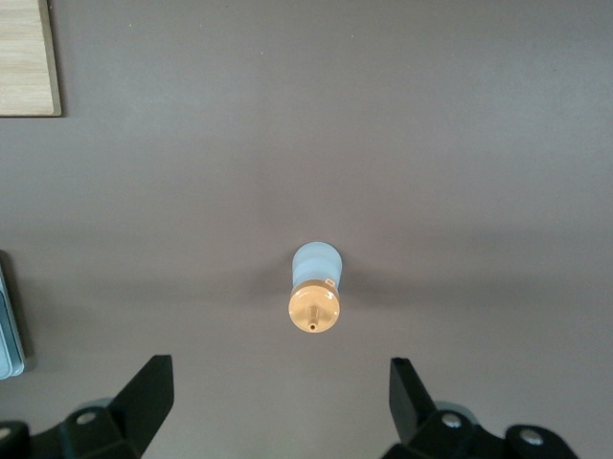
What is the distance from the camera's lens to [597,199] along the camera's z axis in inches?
19.72

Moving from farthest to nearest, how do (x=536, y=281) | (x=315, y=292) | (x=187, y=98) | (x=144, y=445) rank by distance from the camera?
(x=536, y=281) → (x=187, y=98) → (x=315, y=292) → (x=144, y=445)

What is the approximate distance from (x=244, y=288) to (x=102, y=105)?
320mm

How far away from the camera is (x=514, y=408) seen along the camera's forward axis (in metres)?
0.572

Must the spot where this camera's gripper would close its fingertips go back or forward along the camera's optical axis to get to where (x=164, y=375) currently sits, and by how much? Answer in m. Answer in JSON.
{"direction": "back", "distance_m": 0.021}

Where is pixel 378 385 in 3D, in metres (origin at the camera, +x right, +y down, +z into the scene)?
(0.108, 0.240, 0.572)

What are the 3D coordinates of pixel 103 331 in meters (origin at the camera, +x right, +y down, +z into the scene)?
(-0.319, 0.156, 0.572)

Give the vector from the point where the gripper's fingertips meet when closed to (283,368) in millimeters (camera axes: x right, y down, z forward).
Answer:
(-29, 153, 409)

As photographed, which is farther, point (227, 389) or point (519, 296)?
point (227, 389)

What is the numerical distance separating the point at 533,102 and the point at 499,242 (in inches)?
7.46

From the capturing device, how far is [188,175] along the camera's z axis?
51.6cm

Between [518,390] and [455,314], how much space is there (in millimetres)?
165

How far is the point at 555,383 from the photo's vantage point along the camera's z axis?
56.1 centimetres

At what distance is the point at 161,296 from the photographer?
0.556 meters

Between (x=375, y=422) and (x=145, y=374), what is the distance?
546 millimetres

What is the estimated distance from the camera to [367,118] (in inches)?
19.30

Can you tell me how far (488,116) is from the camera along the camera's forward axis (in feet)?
1.588

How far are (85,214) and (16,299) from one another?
0.185 metres

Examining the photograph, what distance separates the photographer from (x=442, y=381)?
1.859 ft

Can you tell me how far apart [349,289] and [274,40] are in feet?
1.158

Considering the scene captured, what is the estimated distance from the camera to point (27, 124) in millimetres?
510

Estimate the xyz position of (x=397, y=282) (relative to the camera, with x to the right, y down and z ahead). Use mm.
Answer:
(129, 74, 537)

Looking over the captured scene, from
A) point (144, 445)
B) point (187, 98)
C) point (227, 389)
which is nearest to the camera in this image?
point (144, 445)

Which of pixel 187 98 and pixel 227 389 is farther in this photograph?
pixel 227 389

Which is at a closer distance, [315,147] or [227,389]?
[315,147]

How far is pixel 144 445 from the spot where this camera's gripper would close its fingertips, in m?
0.062

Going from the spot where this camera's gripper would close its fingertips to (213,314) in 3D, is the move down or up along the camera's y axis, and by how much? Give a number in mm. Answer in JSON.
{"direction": "down", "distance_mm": 65}
